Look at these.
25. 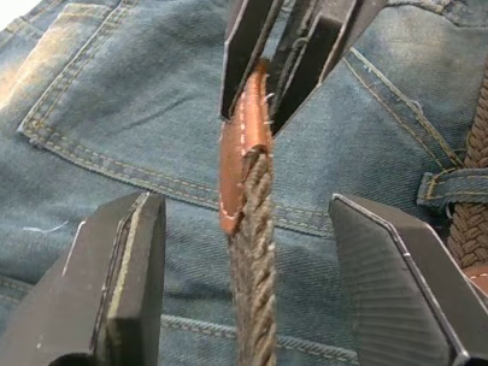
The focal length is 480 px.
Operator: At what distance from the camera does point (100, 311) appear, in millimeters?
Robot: 60 mm from the camera.
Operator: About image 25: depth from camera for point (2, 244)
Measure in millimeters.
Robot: Depth: 183 mm.
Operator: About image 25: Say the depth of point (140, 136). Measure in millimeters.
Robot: Roughly 219 mm from the viewpoint.
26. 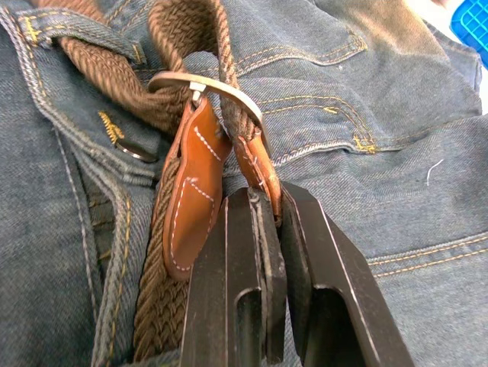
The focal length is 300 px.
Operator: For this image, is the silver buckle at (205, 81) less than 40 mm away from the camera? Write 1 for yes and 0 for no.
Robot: 0
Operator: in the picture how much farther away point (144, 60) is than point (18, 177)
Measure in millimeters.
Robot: About 38 mm further away.
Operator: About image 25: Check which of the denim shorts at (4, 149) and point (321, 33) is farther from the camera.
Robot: The more distant is the denim shorts at (4, 149).
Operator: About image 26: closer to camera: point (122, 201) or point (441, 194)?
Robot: Closer: point (122, 201)
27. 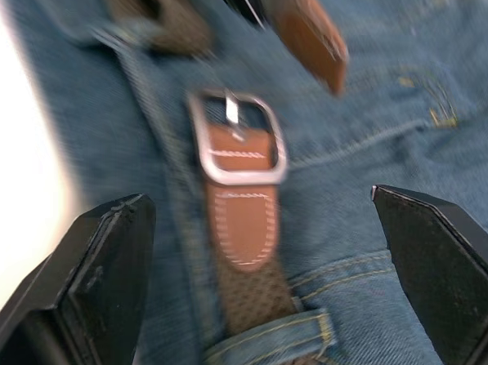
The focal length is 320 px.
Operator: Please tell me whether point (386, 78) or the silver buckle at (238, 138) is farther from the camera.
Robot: Point (386, 78), it's more distant.
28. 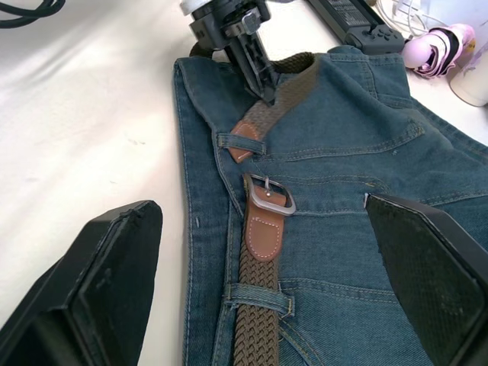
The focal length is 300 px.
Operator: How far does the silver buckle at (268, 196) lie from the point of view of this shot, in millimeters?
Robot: 219 mm.
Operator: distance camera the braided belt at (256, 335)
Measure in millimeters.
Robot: Approximately 165 mm.
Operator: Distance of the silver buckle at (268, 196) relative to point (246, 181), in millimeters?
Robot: I'd say 21 mm.
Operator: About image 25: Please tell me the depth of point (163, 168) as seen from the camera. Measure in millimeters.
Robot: About 209 mm from the camera.
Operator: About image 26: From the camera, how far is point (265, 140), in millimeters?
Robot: That's 90 mm.
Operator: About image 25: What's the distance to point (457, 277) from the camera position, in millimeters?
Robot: 70 mm.
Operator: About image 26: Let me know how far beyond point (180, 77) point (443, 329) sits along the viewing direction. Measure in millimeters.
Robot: Point (443, 329) sits 31 mm further back.
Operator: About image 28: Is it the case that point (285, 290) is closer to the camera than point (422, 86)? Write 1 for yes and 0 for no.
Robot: 1
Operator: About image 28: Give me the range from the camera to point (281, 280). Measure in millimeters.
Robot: 198 mm, roughly.
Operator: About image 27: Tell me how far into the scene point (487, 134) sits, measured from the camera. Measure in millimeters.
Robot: Somewhere near 176 mm.
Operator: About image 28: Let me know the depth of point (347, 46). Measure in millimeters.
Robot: The camera is 402 mm from point (347, 46).
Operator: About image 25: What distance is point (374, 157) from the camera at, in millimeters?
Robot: Looks like 195 mm.
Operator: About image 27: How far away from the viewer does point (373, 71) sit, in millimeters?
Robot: Looks like 182 mm.
